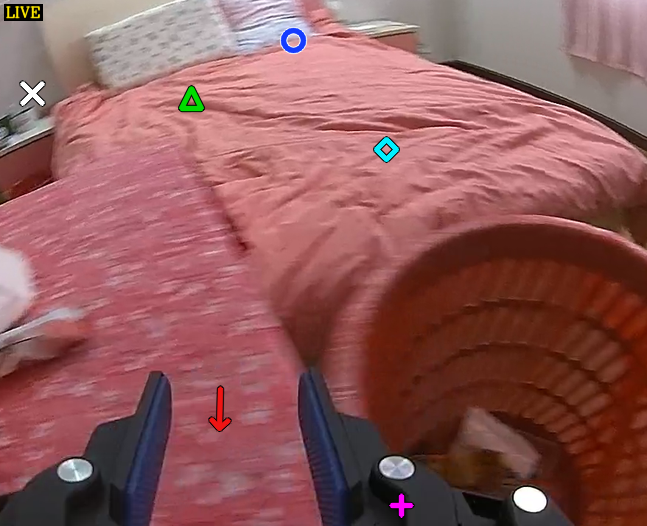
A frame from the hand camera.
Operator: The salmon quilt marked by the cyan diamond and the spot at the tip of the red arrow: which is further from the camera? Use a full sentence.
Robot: From the camera's viewpoint, the farther of the salmon quilt marked by the cyan diamond and the spot at the tip of the red arrow is the salmon quilt marked by the cyan diamond.
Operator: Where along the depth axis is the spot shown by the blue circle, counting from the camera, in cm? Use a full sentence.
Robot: The estimated depth of the spot shown by the blue circle from the camera is 206.2 cm.
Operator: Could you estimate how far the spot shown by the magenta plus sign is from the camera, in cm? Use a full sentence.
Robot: Looking through the camera, the spot shown by the magenta plus sign is about 6.8 cm away.
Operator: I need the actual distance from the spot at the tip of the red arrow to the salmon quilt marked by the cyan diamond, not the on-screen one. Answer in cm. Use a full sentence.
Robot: The 3D distance between the spot at the tip of the red arrow and the salmon quilt marked by the cyan diamond comes to 88.5 cm.
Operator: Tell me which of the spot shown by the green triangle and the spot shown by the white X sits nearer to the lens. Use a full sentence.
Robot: Measured from the camera, the closer of the spot shown by the green triangle and the spot shown by the white X is the spot shown by the green triangle.
